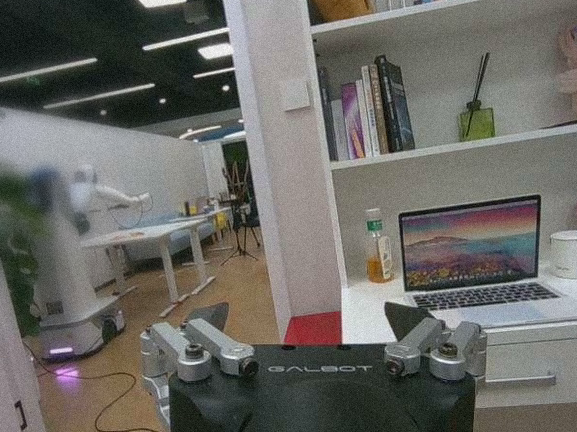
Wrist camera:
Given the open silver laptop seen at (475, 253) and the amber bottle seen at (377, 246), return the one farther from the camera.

the amber bottle

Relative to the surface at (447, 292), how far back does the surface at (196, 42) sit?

587.7 centimeters

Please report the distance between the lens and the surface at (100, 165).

508.6 centimeters

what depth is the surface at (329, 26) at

95.5 centimeters

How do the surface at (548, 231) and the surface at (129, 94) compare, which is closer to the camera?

the surface at (548, 231)

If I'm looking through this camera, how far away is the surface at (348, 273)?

118.0 centimeters

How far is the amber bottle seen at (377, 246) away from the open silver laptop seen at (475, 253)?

25.0 centimeters

